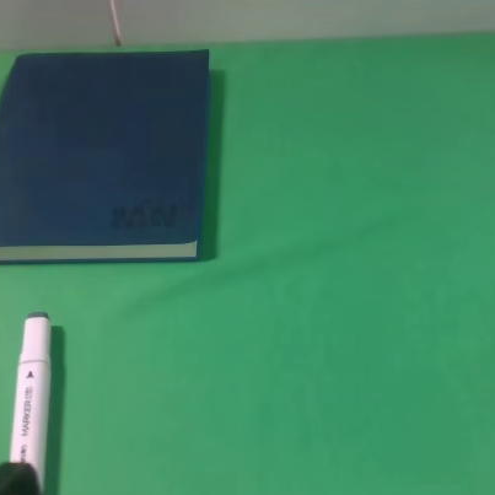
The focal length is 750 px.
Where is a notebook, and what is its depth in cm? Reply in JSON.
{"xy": [89, 172], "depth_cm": 51.4}
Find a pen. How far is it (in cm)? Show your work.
Position in the image: (31, 402)
Edges: (15, 398), (48, 400)
Size in the image = √((48 - 15)² + (400 - 398)²) = 33 px
True size ≈ 1.7 cm
Depth = focal length × true size / size in the image = 750 × 1.7 / 33 = 38.6 cm
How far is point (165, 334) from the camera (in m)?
0.447
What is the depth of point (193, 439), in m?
0.402
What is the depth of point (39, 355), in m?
0.417
